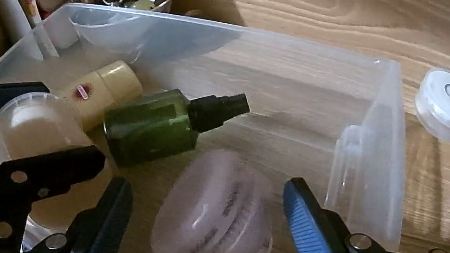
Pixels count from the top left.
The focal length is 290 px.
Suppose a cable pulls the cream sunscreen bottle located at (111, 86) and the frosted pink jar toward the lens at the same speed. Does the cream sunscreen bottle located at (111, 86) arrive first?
no
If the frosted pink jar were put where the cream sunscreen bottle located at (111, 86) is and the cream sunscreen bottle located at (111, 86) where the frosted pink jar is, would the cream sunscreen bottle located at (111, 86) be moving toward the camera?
yes
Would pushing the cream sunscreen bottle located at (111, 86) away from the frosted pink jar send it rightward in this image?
no
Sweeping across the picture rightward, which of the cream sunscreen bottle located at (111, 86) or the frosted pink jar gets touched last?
the frosted pink jar
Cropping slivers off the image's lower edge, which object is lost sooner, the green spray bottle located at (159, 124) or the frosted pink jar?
the frosted pink jar
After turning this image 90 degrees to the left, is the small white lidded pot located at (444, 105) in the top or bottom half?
top
